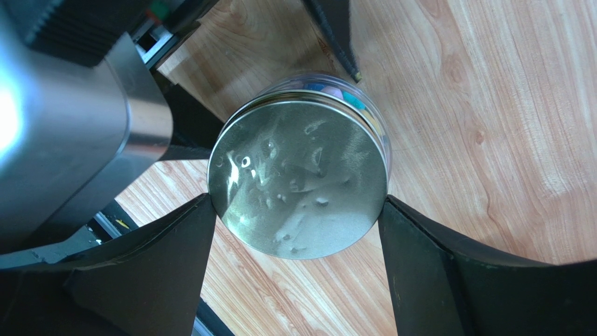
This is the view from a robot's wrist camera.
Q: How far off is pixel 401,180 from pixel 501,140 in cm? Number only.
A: 7
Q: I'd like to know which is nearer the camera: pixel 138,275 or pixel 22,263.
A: pixel 138,275
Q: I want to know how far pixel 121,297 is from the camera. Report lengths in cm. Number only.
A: 7
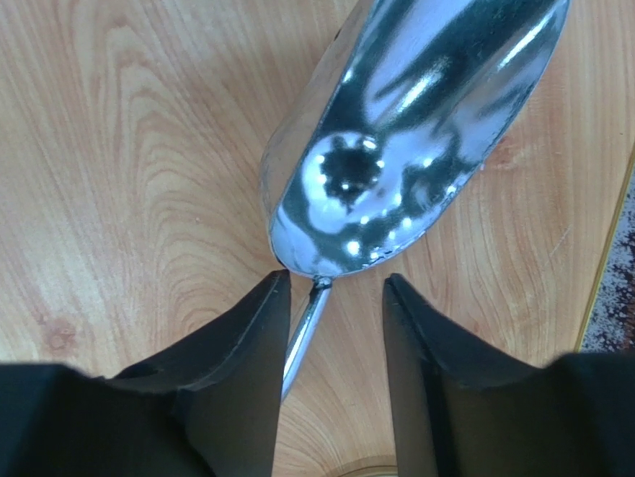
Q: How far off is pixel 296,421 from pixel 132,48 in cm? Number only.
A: 15
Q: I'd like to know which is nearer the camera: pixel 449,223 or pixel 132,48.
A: pixel 132,48
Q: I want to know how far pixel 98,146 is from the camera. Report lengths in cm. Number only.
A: 15
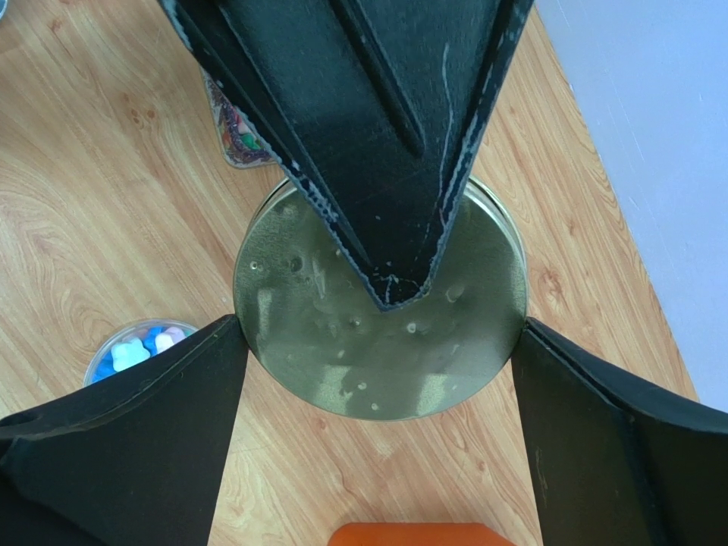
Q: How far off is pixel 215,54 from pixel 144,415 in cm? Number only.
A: 6
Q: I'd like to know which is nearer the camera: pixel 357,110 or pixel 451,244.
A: pixel 357,110
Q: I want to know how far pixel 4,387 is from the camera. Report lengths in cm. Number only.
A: 32
